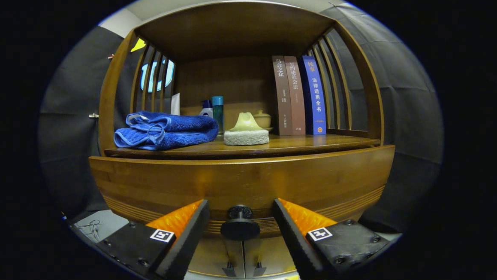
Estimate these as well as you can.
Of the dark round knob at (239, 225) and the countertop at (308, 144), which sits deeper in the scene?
countertop
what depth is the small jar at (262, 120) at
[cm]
41.5
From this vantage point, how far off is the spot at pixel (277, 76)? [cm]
34.2
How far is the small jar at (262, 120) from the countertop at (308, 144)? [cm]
24.1
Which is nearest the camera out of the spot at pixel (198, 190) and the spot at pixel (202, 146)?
spot at pixel (198, 190)
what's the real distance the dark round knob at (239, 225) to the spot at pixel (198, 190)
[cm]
6.4
